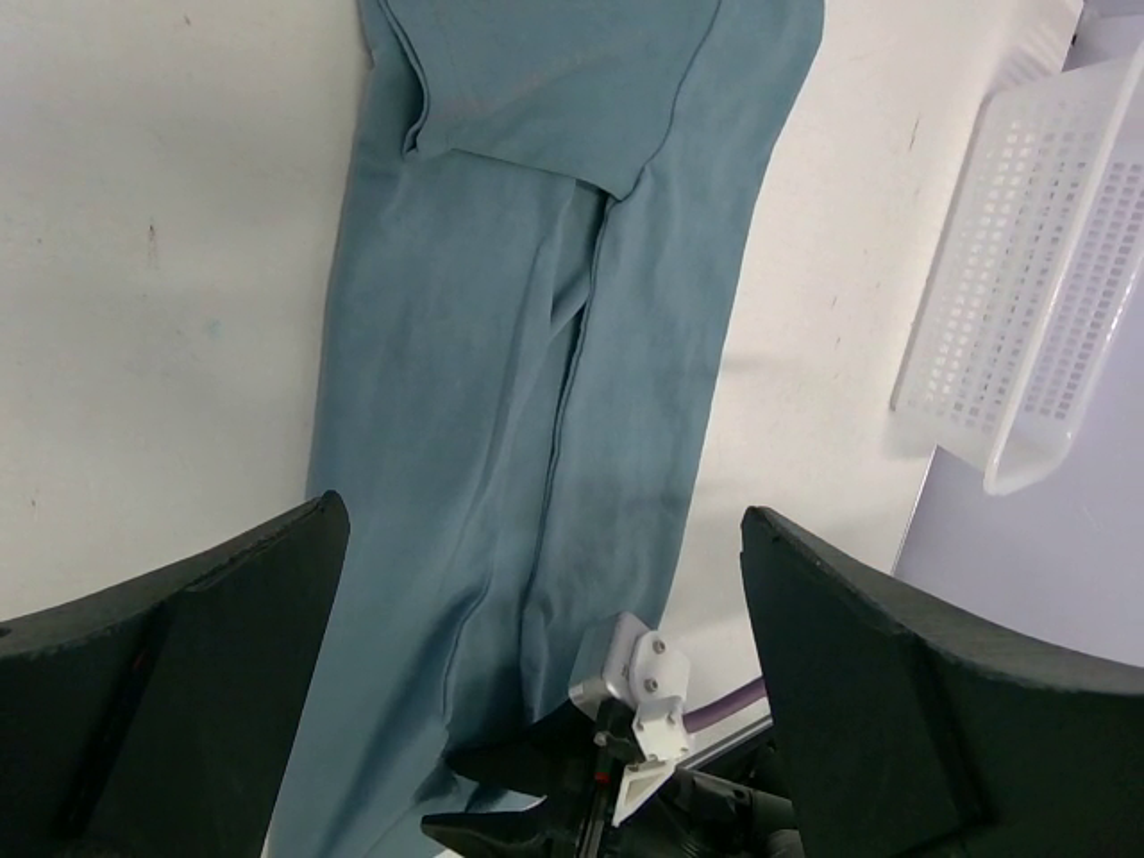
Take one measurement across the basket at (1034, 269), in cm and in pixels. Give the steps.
Real size ≈ 29.8 cm
Opposite edges: (974, 465), (1099, 64)
Size in the image = √((1099 - 974)² + (465 - 64)²) = 420 px
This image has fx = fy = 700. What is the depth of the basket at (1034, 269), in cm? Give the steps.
Distance from the camera = focal length · real size / size in the image = 700 · 29.8 / 420 = 49.7 cm
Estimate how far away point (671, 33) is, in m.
0.31
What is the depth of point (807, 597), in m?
0.11
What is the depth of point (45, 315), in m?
0.22
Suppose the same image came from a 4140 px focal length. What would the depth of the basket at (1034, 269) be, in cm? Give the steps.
Distance from the camera = focal length · real size / size in the image = 4140 · 29.8 / 420 = 293.7 cm
